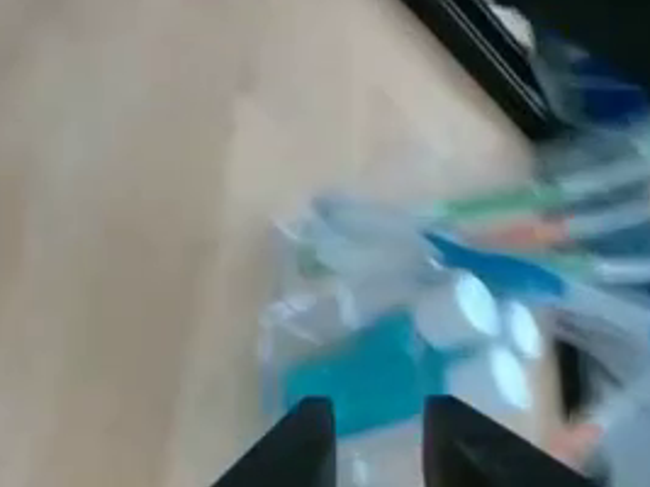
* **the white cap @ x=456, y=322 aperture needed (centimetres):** 3.0
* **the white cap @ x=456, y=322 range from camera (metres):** 0.269
